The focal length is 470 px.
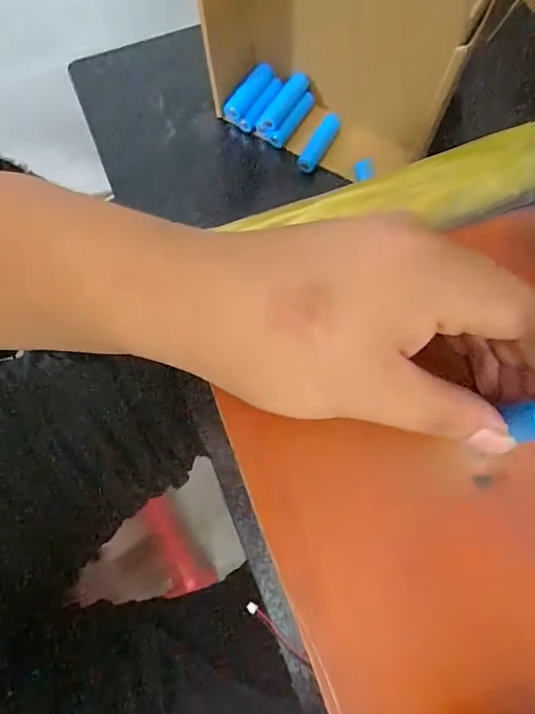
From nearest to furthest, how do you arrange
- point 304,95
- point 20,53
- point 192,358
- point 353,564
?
point 192,358
point 353,564
point 304,95
point 20,53

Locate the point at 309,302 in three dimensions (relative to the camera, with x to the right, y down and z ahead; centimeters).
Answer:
(1.3, -1.6, 13.9)

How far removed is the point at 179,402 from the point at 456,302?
14.30 inches

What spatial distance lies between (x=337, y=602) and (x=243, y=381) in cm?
10.3

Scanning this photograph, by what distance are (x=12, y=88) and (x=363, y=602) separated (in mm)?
717

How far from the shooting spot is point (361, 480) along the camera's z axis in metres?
0.199

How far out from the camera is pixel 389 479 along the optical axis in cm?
19.7

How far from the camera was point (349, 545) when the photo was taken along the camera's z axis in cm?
19.8

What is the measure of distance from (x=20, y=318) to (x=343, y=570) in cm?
16.4

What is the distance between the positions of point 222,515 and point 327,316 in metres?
0.891

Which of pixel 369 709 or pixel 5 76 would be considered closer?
pixel 369 709

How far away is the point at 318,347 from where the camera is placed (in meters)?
0.143

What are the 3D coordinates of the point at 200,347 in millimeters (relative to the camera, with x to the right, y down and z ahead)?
(-23, -3, 163)

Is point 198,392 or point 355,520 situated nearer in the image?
point 355,520

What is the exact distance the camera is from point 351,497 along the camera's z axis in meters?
0.199

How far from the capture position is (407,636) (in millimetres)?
185

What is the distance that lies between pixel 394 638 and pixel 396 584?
0.73 inches

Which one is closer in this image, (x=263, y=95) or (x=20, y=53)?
(x=263, y=95)

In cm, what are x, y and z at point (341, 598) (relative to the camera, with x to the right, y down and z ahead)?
(3.0, 9.7, 19.4)

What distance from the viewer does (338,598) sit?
0.194 metres

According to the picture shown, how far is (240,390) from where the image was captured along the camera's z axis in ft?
0.543

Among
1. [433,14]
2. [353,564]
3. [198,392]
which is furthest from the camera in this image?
[198,392]

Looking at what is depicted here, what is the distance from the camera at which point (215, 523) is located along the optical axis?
3.152ft
